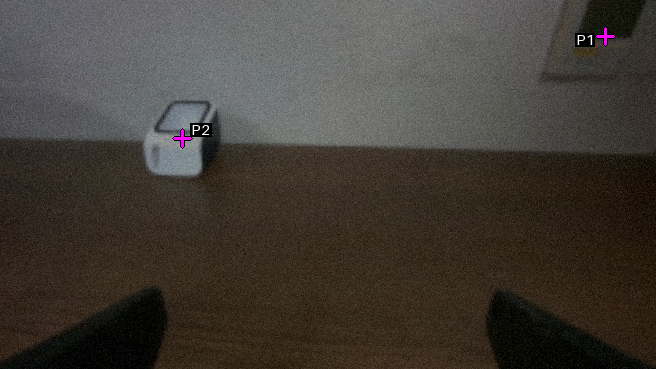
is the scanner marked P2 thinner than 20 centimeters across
yes
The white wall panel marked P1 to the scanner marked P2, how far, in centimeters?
66.7
